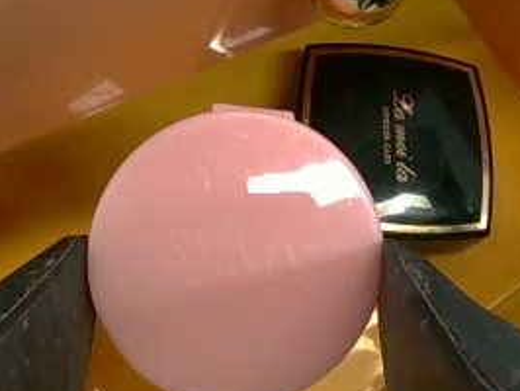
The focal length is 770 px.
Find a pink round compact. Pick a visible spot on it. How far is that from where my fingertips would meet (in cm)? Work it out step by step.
Where the fingertips would meet: at (237, 260), depth ≈ 14.9 cm
Pink round compact: at (233, 239), depth ≈ 13.8 cm
Forward = object depth - fingertip depth = 13.8 - 14.9 = -1.1 cm
Right of the fingertips ≈ 0.0 cm
Down from the fingertips ≈ -0.5 cm
Total distance = √(forward² + right² + down²) = √((-1.1)² + 0.0² + (-0.5)²) = 1.2 cm
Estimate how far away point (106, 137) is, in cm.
24.5
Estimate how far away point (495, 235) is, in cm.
26.0
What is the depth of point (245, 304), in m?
0.139
